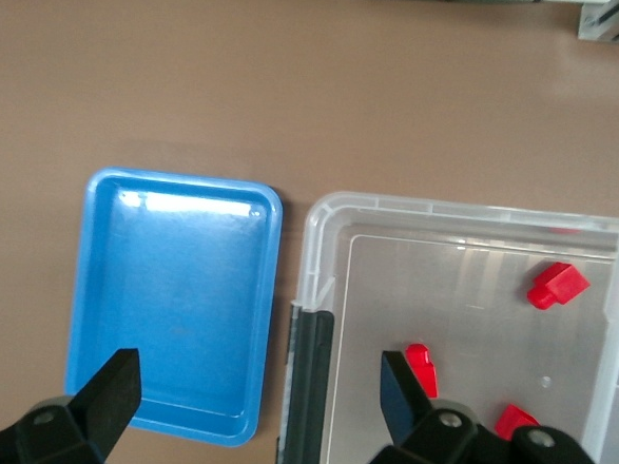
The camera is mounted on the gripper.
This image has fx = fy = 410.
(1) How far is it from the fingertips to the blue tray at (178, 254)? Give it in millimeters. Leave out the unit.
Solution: 406
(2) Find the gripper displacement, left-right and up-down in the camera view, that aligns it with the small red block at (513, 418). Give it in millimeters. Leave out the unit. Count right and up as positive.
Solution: [270, -191]
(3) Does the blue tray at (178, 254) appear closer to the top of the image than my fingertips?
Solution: yes
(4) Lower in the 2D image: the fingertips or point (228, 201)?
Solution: the fingertips
